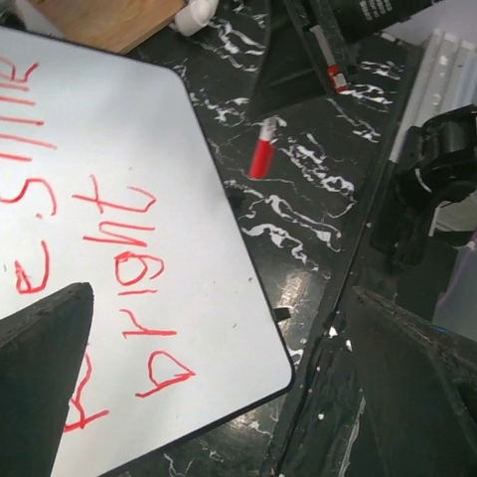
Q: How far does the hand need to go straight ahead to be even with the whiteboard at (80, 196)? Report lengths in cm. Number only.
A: 19.6
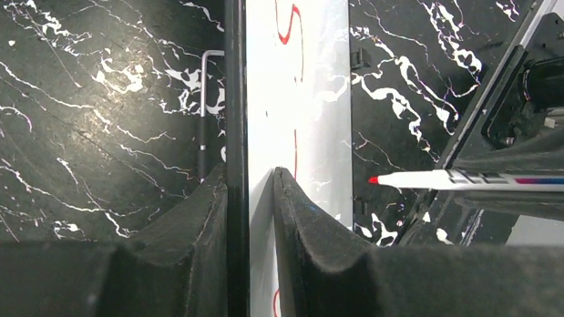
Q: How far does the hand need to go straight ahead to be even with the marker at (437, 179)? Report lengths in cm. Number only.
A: 2.0
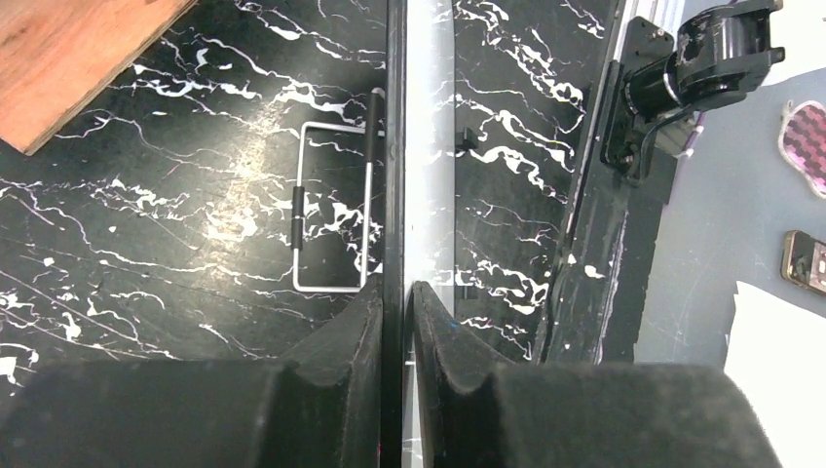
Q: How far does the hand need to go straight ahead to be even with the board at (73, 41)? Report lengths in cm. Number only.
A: 24.1
